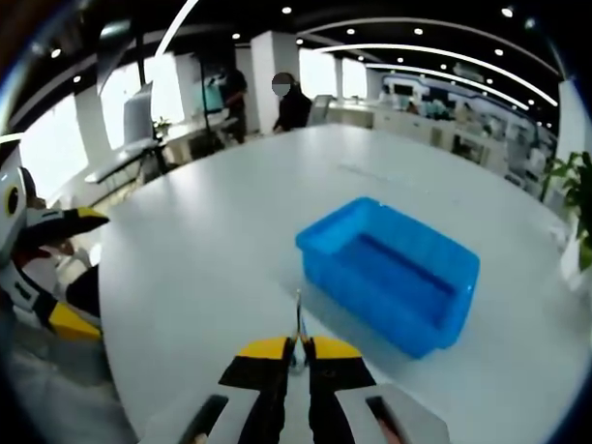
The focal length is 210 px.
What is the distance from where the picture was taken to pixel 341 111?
122.03 inches

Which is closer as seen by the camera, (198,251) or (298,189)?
(198,251)

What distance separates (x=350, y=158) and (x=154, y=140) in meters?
0.645

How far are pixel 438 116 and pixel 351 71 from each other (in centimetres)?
275.0

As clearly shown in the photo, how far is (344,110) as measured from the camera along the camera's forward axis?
310.4 centimetres

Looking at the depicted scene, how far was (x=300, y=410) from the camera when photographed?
0.109 metres

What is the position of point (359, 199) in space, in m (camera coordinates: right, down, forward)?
(0.080, -0.029, 0.252)

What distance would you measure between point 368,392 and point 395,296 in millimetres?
167

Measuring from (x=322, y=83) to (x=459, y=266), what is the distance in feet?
17.951

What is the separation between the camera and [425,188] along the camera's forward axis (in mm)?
395

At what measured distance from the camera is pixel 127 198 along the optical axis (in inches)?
19.07

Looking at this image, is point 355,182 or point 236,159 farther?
point 236,159

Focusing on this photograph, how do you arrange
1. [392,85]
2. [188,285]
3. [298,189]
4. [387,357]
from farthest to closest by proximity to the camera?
[392,85] > [298,189] > [188,285] > [387,357]

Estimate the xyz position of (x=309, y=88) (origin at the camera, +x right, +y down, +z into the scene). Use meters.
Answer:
(0.301, -3.193, 4.140)

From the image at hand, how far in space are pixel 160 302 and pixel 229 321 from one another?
0.101 m

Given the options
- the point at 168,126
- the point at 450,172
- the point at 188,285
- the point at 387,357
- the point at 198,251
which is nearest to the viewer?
the point at 387,357

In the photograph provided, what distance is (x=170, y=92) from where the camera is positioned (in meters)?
2.800

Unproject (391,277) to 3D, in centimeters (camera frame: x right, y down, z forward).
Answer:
(10.9, 6.2, 21.1)

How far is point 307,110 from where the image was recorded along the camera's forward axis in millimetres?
1636

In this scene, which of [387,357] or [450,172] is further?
[450,172]

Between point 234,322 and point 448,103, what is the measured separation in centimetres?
562.1

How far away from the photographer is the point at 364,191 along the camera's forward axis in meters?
0.383

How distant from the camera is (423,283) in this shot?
19.7cm
